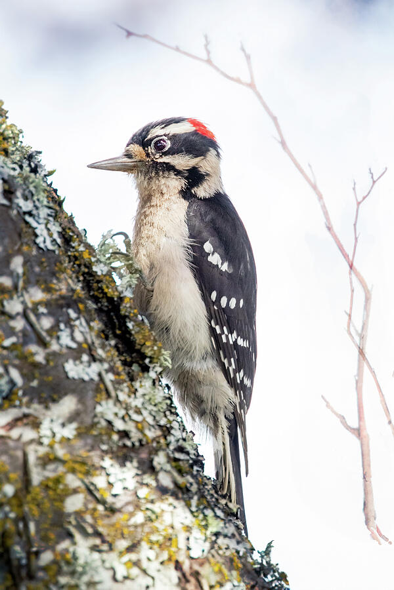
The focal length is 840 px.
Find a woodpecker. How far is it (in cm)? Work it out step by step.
Location: (196, 281)
Edge pixels: (163, 120), (245, 530)
Size in the image = √((245 − 163)² + (530 − 120)²) = 418 px
Physical size ≈ 10.6 cm
Distance = focal length × physical size / size in the image = 840 × 10.6 / 418 = 21.3 cm
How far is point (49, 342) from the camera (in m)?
0.136
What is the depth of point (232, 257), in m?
0.220
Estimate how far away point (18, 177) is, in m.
0.144
